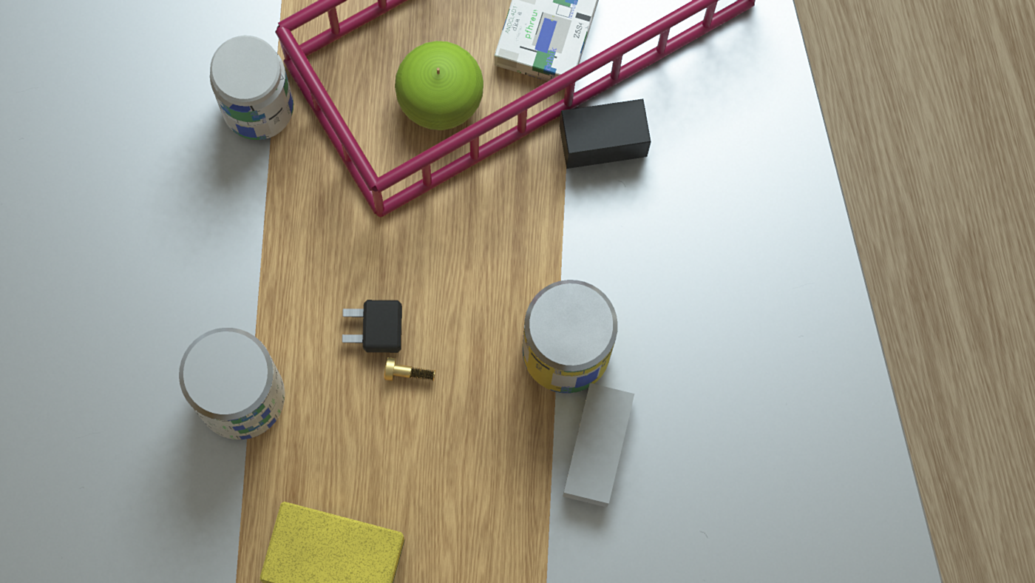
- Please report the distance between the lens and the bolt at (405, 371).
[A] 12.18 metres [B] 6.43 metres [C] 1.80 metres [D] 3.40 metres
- [C]
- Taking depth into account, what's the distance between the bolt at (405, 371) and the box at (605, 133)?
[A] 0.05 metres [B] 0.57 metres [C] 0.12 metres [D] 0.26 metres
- [D]
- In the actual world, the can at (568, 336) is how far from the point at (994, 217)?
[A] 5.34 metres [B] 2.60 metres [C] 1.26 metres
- [C]
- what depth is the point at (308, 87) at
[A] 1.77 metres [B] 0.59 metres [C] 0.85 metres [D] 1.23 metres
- [A]
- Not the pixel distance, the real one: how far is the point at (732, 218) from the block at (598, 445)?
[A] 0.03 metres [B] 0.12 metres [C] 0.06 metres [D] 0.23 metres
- [D]
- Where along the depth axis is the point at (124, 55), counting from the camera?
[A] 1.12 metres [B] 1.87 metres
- [B]
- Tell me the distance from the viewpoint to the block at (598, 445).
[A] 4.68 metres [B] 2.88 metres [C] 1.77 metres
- [C]
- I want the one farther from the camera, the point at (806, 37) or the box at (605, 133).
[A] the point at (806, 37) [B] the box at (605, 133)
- [A]
